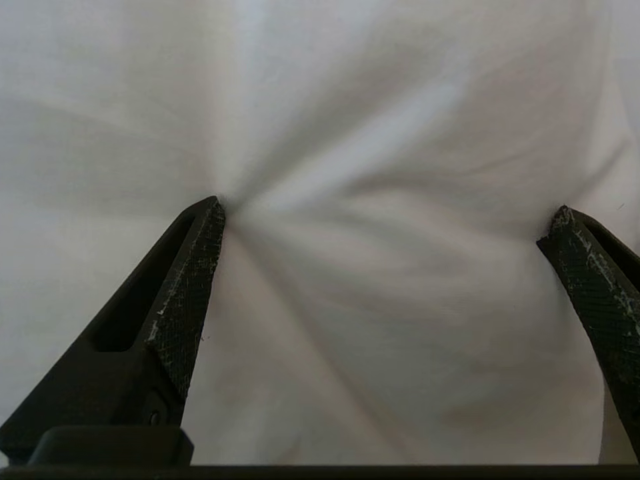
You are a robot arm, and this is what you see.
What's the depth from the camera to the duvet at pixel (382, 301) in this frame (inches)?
Maybe 5.2in.
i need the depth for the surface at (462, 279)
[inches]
I'd estimate 5.0in.
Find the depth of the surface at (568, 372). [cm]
About 13.4cm from the camera.
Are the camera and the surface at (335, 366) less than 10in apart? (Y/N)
Y
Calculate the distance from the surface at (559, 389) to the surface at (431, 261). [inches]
I'd say 2.6in.
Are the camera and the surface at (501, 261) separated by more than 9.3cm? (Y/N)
Y
